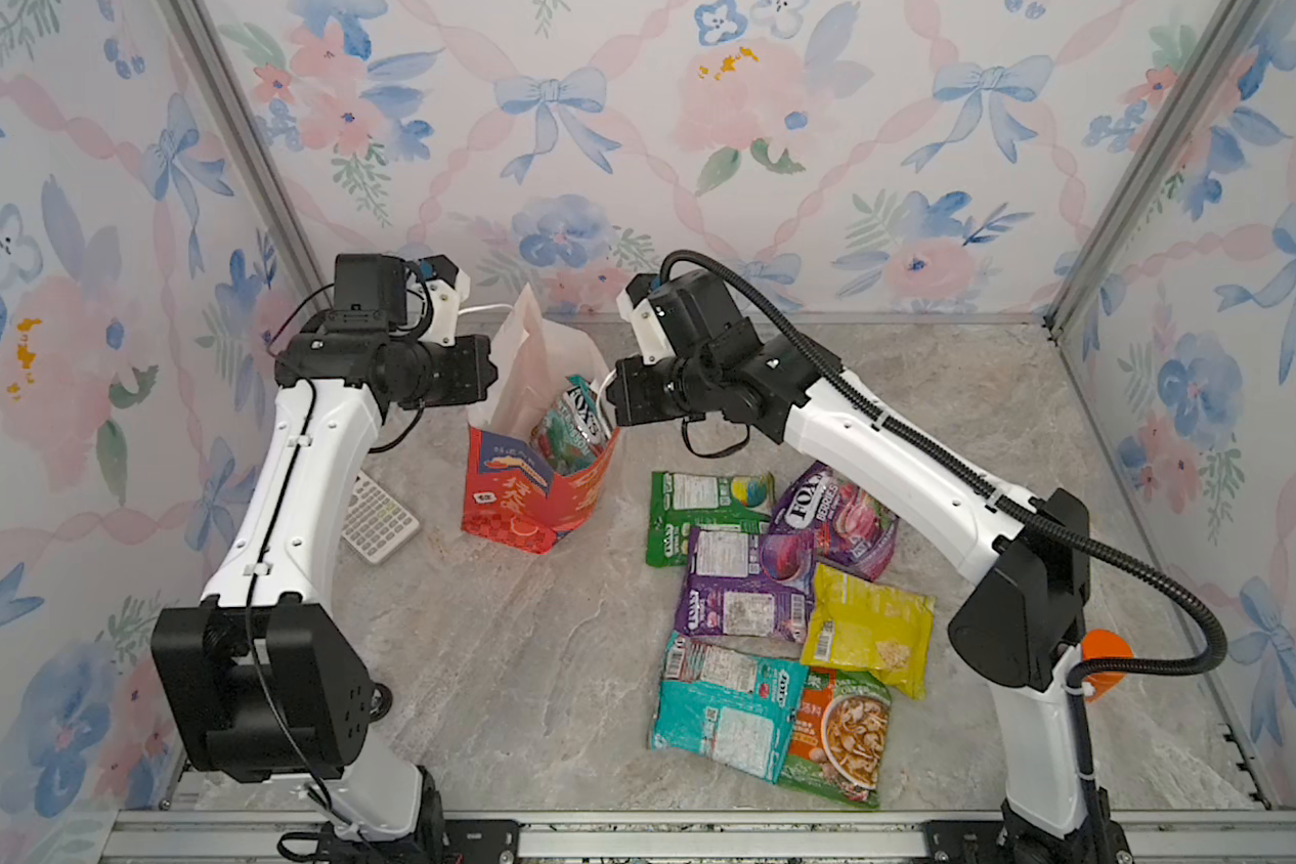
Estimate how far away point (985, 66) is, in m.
0.955
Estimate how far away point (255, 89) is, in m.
0.962
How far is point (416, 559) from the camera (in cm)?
96.4
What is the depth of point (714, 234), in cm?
115.6
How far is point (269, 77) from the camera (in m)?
0.953
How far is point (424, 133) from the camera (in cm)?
101.5
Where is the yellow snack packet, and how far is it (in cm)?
(850, 613), 88.5 cm
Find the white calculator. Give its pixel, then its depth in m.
(378, 523), 0.980 m
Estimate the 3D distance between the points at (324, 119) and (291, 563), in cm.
74.0
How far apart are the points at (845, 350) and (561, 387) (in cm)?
49.0
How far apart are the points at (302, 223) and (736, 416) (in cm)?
81.9
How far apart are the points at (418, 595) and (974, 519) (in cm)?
67.5
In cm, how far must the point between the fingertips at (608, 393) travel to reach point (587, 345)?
6.1
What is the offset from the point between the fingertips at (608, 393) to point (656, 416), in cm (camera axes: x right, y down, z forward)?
5.2, 2.3, -8.9
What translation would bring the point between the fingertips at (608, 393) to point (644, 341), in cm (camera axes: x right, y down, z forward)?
4.0, -5.1, -8.7
